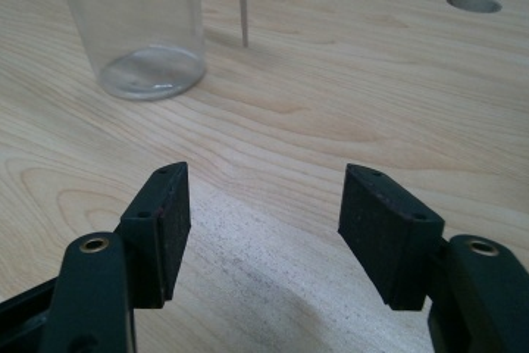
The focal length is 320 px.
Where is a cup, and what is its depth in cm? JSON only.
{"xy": [141, 34], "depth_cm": 17.9}
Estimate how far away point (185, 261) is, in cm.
13.6
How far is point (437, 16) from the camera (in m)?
0.295
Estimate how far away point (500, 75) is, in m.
0.229
